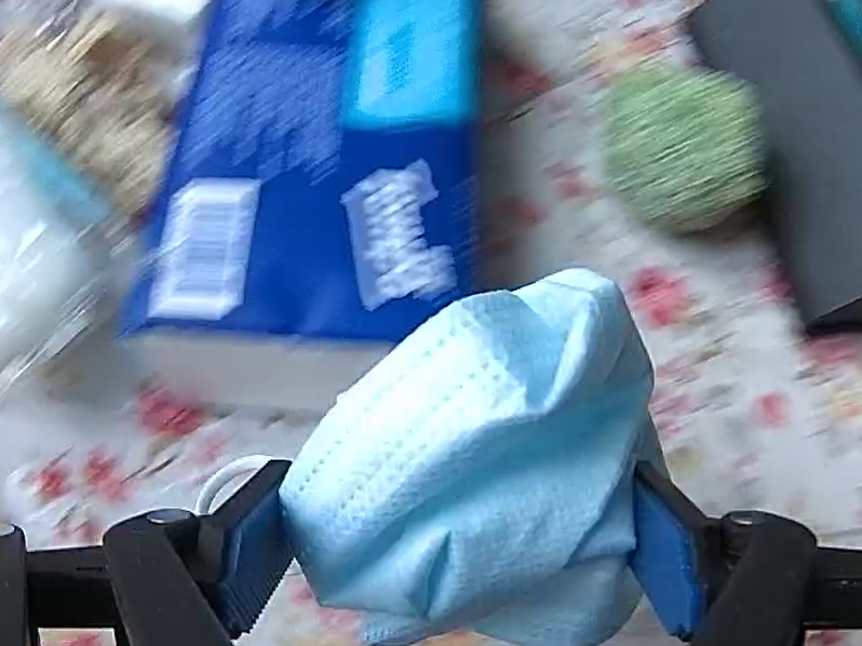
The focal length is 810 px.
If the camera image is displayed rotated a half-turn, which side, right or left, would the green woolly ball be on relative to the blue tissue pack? left
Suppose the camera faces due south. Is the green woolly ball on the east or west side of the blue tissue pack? west
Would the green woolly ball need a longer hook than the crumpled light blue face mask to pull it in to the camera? yes
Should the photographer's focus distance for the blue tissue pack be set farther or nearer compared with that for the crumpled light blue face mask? farther
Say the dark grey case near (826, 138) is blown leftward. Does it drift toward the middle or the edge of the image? the middle
